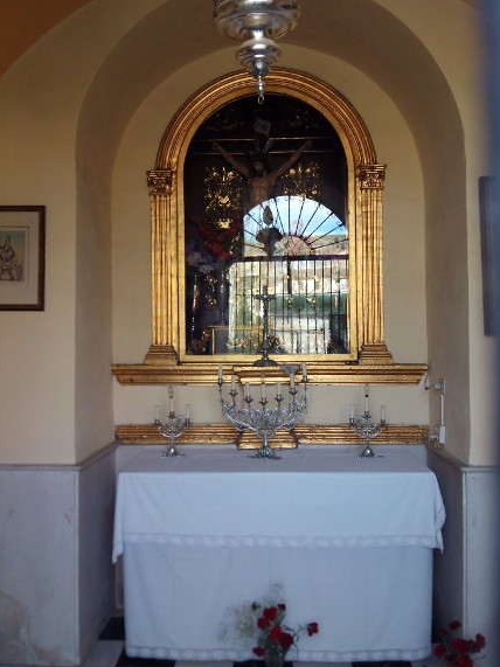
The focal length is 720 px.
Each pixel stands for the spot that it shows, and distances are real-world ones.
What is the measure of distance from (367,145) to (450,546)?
248cm

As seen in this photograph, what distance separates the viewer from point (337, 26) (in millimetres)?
4233

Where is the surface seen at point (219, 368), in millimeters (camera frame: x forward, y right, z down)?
(4446, -192, 216)

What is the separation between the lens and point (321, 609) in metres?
3.80

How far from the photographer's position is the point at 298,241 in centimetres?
484

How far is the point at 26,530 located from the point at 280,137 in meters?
2.96

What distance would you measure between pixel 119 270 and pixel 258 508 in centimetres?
184

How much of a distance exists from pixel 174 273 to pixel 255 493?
5.22 feet

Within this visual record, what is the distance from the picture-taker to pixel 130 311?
4.68 m

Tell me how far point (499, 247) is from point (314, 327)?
4298 mm

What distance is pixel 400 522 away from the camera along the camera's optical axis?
3740 millimetres

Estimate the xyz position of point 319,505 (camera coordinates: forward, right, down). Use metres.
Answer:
(3.78, 0.36, 0.89)

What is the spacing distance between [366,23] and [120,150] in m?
1.75

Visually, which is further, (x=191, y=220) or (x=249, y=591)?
(x=191, y=220)

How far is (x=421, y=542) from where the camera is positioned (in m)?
3.70

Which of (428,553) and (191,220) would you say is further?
(191,220)

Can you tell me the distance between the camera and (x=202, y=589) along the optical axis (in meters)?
3.81

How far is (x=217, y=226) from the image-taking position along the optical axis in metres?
4.86

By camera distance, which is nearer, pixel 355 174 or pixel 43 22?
pixel 43 22

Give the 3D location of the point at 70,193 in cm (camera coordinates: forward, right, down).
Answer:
(381, -96, -75)

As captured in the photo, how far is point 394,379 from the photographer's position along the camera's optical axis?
4543 millimetres
